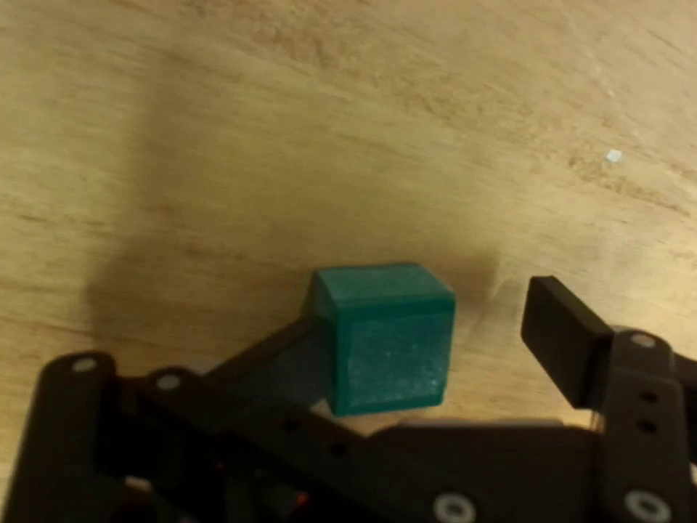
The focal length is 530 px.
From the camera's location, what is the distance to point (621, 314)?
193mm

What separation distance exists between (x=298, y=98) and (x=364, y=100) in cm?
1.8

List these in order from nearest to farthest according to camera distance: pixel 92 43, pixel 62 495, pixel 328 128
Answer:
pixel 62 495 < pixel 92 43 < pixel 328 128

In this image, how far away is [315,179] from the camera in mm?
142

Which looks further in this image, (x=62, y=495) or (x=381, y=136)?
(x=381, y=136)

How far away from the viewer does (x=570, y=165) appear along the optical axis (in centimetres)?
16.5

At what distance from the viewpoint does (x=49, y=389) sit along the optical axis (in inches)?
3.88

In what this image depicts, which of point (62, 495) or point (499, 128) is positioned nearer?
point (62, 495)

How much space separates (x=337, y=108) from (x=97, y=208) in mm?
65

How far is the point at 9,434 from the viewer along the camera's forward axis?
0.144 metres

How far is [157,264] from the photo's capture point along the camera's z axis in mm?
138

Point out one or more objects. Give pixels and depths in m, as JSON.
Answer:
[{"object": "green block", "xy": [394, 348], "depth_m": 0.139}]

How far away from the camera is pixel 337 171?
143 millimetres

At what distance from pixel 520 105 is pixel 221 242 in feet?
0.301

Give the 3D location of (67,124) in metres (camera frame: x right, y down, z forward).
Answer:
(-0.065, -0.032, 0.120)

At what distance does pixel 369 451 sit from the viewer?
0.080 metres

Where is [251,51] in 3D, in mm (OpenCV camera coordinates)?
(-23, -50, 126)
